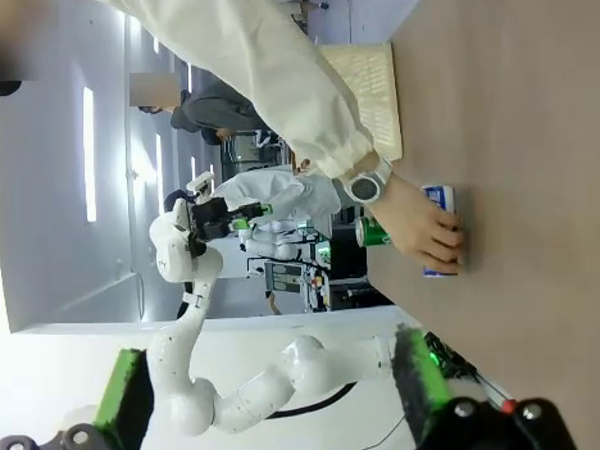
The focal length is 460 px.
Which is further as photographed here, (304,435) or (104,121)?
(104,121)

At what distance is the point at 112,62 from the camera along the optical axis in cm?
368.0

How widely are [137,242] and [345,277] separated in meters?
2.03

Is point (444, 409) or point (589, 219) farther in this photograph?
point (589, 219)

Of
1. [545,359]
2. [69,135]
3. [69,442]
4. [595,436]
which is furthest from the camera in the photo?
[69,135]

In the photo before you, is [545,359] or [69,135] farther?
[69,135]

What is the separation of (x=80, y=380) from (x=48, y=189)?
1267 mm

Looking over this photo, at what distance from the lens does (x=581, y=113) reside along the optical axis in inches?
14.16

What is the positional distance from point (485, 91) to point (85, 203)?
3.19 metres

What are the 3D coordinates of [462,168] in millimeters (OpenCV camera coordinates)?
(241, -83, 648)

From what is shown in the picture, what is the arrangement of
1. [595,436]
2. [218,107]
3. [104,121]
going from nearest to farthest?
[595,436] → [218,107] → [104,121]

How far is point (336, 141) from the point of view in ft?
1.81

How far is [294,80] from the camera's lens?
51.7cm

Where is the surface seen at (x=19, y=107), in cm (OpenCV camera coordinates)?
(-163.3, -69.2, 227.6)

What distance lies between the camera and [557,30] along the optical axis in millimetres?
372

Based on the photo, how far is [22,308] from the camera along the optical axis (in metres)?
2.23

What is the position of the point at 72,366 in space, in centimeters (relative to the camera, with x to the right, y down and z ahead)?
(-115.0, 72.4, 206.2)

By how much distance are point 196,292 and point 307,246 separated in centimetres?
248.2

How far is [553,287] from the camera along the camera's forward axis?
0.43m

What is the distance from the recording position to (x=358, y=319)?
2.06 metres

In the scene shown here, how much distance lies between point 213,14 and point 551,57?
37.7 cm

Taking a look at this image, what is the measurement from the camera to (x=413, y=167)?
0.88 m

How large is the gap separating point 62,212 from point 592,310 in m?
3.06
